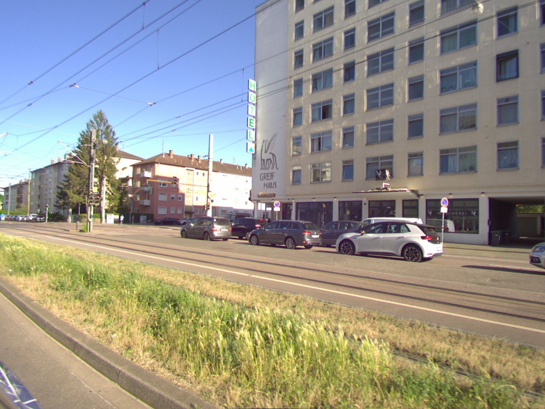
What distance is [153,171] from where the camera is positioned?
6799cm

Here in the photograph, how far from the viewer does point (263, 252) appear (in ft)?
43.7

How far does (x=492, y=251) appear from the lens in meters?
18.3

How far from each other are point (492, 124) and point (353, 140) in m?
10.5

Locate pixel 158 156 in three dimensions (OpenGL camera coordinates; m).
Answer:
(-23.42, 9.64, -69.55)

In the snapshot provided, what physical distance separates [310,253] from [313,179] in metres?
19.3

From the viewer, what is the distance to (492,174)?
21.9 metres

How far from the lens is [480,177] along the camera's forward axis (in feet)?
73.3

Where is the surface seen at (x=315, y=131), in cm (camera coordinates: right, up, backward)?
(403, 670, -3201)

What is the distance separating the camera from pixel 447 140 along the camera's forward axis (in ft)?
78.1

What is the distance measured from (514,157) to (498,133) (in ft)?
5.88

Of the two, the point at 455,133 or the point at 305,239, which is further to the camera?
the point at 455,133

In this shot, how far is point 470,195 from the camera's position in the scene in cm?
2322

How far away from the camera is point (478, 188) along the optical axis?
22.8 meters

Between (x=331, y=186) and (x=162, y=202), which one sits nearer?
(x=331, y=186)

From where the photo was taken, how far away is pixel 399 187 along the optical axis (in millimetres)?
23894

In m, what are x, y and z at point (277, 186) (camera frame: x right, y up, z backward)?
(0.56, 1.81, -35.10)

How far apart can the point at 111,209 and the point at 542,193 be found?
206 feet

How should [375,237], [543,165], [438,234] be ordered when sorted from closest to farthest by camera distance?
[438,234]
[375,237]
[543,165]

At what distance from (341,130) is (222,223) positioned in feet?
46.5

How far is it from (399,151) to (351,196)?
5496 mm

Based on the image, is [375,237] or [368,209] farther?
[368,209]

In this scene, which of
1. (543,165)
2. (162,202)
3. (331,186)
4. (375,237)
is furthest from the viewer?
(162,202)
